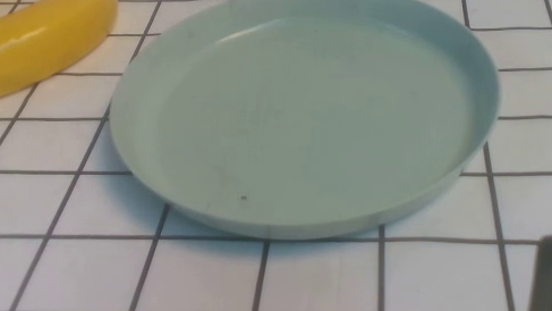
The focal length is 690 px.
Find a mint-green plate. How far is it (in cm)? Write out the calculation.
Location: (299, 112)
Endpoints: (111, 113), (497, 113)
Span in pixels = 497 - 111 = 386 px
True span ≈ 19.5 cm
Distance = focal length * true span / span in pixels = 690 * 19.5 / 386 = 34.9 cm
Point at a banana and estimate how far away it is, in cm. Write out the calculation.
Location: (19, 49)
Endpoints: (20, 10), (52, 74)
Span in pixels = sqrt((52 - 20)^2 + (74 - 10)^2) = 72 px
True span ≈ 4.0 cm
Distance = focal length * true span / span in pixels = 690 * 4.0 / 72 = 38.3 cm
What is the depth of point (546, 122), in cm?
35.8
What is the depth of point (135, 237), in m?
0.317
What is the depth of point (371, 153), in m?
0.342
